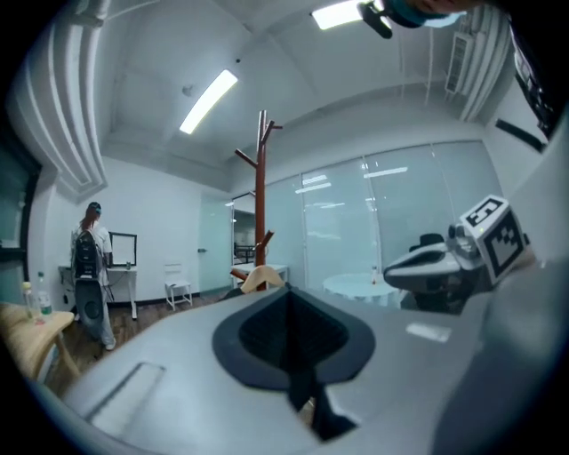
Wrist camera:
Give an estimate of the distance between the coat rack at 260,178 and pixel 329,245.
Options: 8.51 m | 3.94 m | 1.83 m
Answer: 1.83 m
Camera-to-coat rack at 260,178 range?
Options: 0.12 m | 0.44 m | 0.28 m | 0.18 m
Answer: 0.44 m
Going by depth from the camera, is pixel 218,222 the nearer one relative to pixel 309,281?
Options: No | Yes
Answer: No
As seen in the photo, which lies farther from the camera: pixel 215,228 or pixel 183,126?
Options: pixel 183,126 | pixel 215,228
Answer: pixel 215,228
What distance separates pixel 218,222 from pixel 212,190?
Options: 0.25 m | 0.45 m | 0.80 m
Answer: 0.80 m
